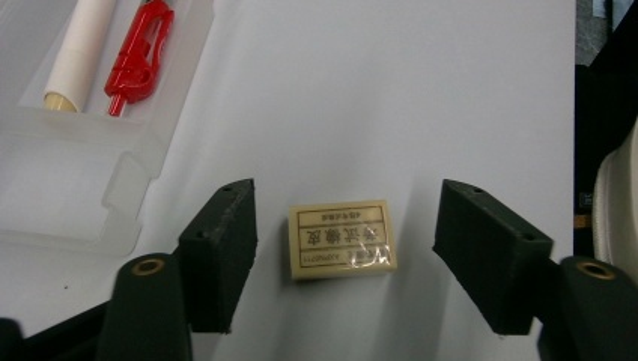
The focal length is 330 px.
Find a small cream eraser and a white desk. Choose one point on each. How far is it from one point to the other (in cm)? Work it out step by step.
Small cream eraser: at (343, 239), depth ≈ 10.5 cm
White desk: at (390, 91), depth ≈ 14.1 cm
Gap in the image plane ≈ 6.2 cm
Depth gap = 14.1 - 10.5 = 3.6 cm
Straight-line distance = sqrt(gap in the image plane^2 + depth gap^2) = sqrt(6.2^2 + 3.6^2) = 7.2 cm
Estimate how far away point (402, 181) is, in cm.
12.5
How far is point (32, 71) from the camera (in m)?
0.14
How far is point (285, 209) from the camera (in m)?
0.12
